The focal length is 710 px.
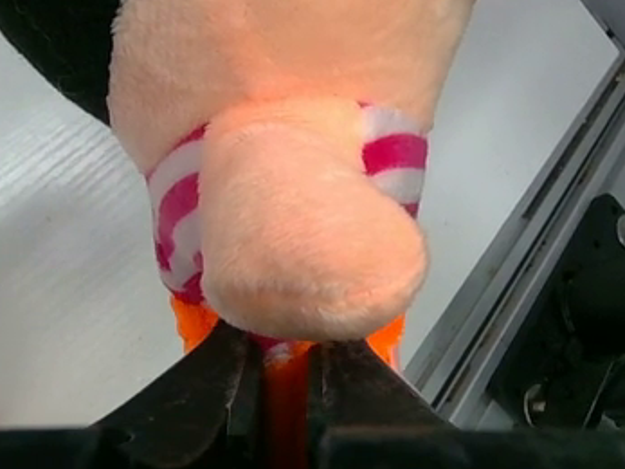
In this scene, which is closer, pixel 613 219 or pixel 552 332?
pixel 552 332

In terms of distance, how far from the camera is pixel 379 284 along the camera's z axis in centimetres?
8.9

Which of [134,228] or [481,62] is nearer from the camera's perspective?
[134,228]

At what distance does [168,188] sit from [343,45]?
3.8 centimetres

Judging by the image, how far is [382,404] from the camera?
0.084 m

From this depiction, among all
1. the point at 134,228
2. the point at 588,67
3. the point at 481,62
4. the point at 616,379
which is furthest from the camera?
the point at 588,67

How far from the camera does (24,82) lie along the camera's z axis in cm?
34.0

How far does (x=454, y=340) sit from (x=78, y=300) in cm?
22.3

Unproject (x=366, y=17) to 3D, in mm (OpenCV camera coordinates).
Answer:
(8, -33, 107)

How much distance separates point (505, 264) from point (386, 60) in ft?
1.227

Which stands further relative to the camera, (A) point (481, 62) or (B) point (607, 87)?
(B) point (607, 87)

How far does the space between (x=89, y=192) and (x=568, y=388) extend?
31.7cm

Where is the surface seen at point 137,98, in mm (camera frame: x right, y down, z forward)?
(-29, -22, 117)

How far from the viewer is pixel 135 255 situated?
345 mm

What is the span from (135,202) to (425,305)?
0.597ft

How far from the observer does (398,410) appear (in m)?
0.082

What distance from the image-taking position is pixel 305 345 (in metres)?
0.104

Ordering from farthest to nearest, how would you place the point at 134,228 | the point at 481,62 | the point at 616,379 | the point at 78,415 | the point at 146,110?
the point at 481,62 → the point at 616,379 → the point at 134,228 → the point at 78,415 → the point at 146,110

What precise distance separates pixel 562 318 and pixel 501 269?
0.052 m

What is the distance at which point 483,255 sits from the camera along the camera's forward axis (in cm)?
46.0

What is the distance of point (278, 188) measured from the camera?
97 mm

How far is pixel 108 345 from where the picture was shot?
32.8 cm

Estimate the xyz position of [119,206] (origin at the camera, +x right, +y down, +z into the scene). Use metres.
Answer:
(-0.095, -0.014, 0.348)
